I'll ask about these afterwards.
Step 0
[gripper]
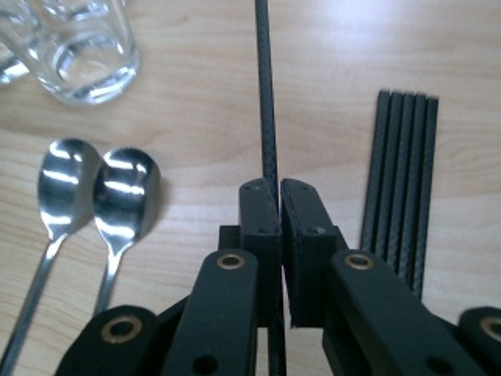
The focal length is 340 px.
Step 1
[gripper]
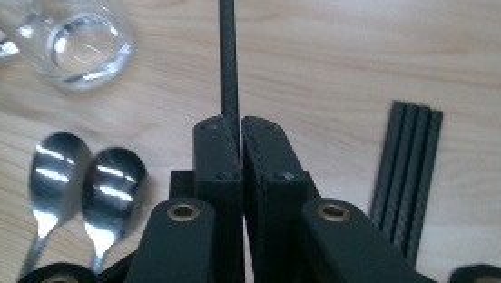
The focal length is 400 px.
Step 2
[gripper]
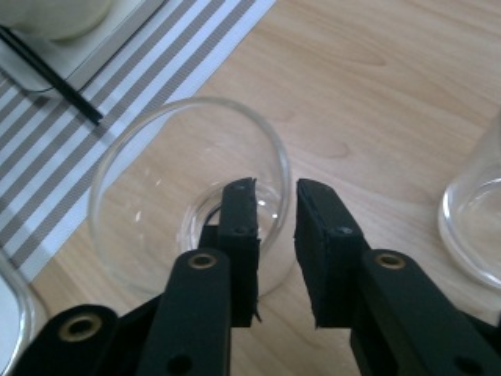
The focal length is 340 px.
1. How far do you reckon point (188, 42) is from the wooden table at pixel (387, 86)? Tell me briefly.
Roughly 14.6 cm.
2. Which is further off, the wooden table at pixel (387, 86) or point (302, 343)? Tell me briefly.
The wooden table at pixel (387, 86) is further.
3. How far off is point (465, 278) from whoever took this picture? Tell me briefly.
16.2 cm or so.
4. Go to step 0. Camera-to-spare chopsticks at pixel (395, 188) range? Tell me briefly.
Roughly 17.6 cm.
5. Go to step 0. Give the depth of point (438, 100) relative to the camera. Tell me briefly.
Around 20.2 cm.
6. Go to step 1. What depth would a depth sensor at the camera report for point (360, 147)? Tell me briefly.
Approximately 22.3 cm.
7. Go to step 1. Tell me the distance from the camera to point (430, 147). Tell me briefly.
Point (430, 147) sits about 21.9 cm away.
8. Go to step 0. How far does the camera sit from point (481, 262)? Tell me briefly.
16.2 cm or so.
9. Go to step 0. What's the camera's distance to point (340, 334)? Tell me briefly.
It's about 7.0 cm away.
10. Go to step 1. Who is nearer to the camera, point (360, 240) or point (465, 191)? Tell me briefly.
point (360, 240)
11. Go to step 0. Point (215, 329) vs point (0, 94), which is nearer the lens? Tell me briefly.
It looks like point (215, 329) is nearer.
